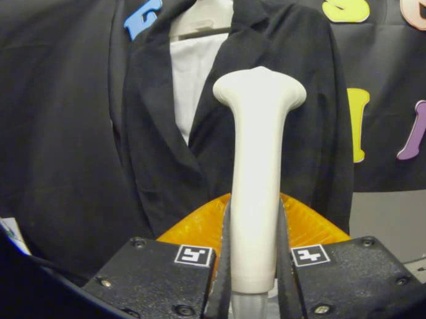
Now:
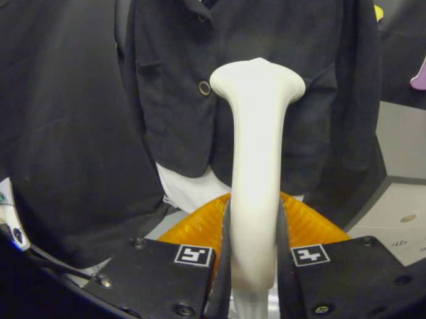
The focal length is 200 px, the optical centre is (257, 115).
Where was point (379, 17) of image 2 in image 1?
[365, 102]
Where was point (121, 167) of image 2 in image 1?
[121, 233]
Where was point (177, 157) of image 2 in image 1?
hidden
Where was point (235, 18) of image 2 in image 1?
[221, 171]
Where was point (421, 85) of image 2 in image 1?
[408, 154]
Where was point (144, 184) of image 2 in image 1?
hidden
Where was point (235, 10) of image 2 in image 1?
[221, 163]
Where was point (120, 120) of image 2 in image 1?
[118, 194]
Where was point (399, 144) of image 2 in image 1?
hidden
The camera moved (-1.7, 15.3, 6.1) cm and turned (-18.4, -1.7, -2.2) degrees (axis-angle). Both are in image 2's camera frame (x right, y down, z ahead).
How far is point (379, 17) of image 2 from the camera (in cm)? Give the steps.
Same point in image 1: (365, 102)
Lens distortion: too large to triangulate
Depth ≈ 52.2 cm
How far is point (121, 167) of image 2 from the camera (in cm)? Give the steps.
Same point in image 1: (121, 233)
Lens distortion: too large to triangulate
Depth ≈ 92.5 cm
